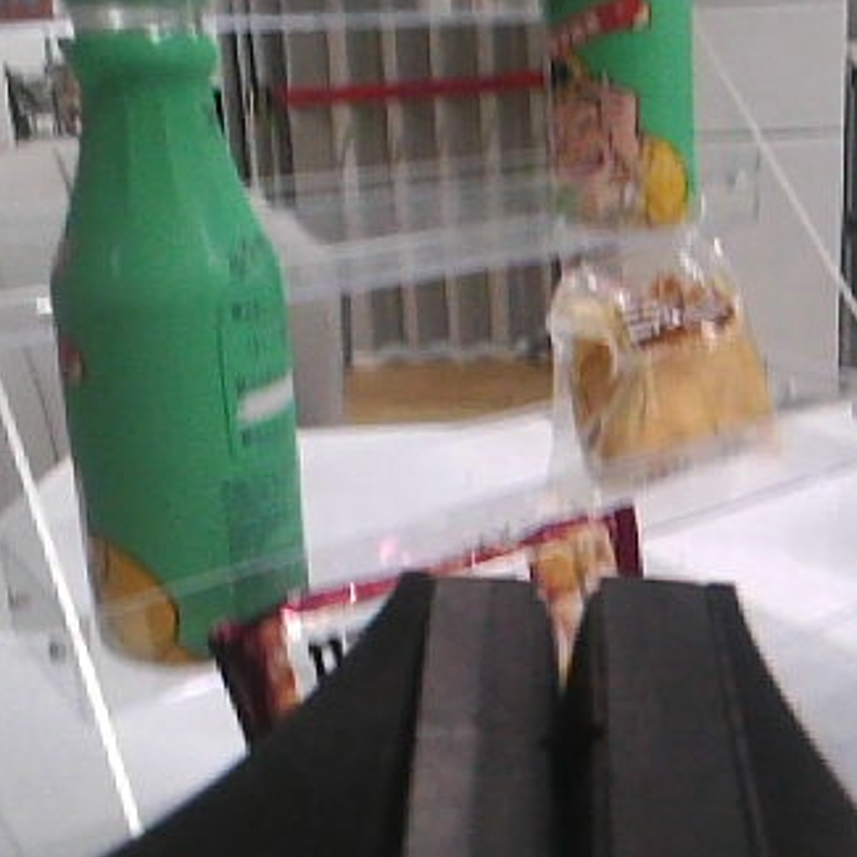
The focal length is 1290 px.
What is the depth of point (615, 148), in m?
0.546
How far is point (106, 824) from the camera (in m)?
0.484
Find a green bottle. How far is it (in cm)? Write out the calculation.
Position in the image: (164, 278)
Edge pixels: (53, 307), (281, 282)
Apparent size = √((281 − 53)² + (307 − 282)²) = 229 px
Real size ≈ 6.3 cm
Depth = focal length × real size ÷ apparent size = 1290 × 6.3 ÷ 229 = 35.5 cm
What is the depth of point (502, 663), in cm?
10.0
